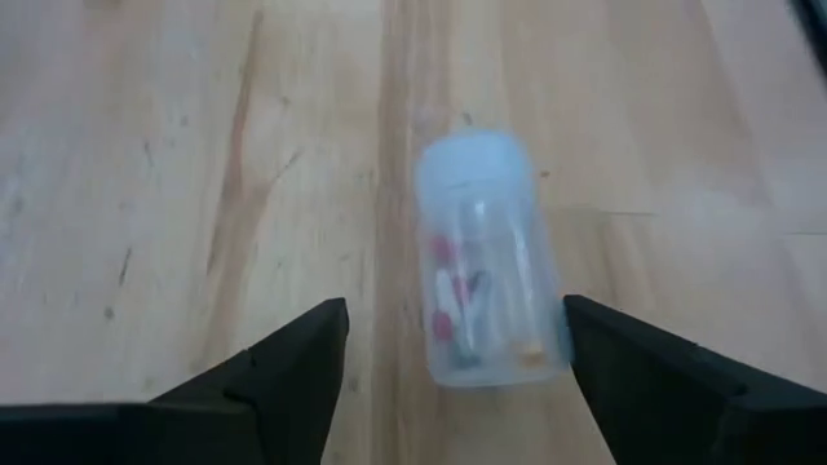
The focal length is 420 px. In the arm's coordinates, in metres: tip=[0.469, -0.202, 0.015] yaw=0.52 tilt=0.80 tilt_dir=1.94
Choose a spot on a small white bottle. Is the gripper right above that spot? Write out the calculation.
Small white bottle: at (495, 252)
Where the gripper would land: (455, 309)
Error right in the picture: about 0.009 m
Error up in the picture: about 0.013 m
Picture right, in the arm's axes = (cos(yaw), sin(yaw)) = (cos(0.52), sin(0.52)) = (0.868, 0.497)
Picture up, in the arm's axes = (-sin(yaw), cos(yaw)) = (-0.497, 0.868)
Move = error right * picture right + error up * picture up = 0.009 * (0.868, 0.497) + 0.013 * (-0.497, 0.868) = (0.001, 0.016) m
Target = tip + move = (0.469, -0.202) + (0.001, 0.016) = (0.470, -0.186) m
Distance to move = sqrt(0.001^2 + 0.016^2) = 0.016 m
Lined up (within 0.02 m)? 0.016 < 0.02, so yes
